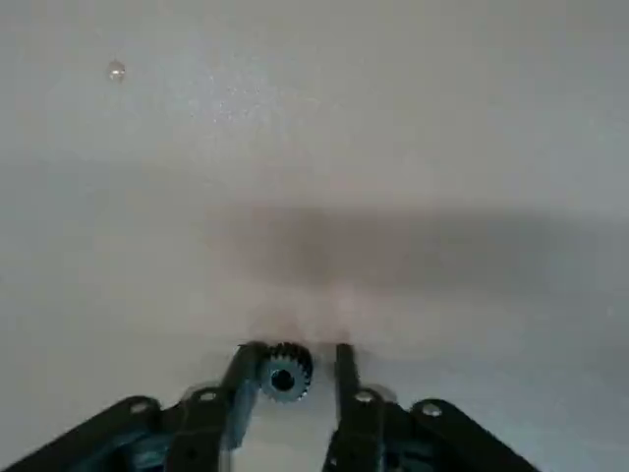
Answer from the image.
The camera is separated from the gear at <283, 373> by 6 inches.
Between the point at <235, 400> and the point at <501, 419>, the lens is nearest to the point at <235, 400>.
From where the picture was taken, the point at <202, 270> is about 6 inches away.
